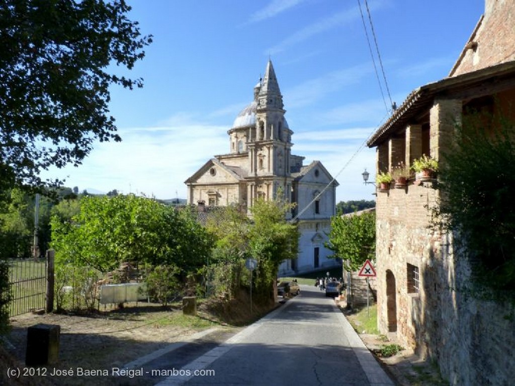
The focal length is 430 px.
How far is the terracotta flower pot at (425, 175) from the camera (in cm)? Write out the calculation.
Edges: (415, 175), (434, 175)
Physical span: about 33.0 cm
Span in pixels = 434 - 415 = 19 px
Depth = focal length * physical span / span in pixels = 430 * 33.0 / 19 = 746.8 cm
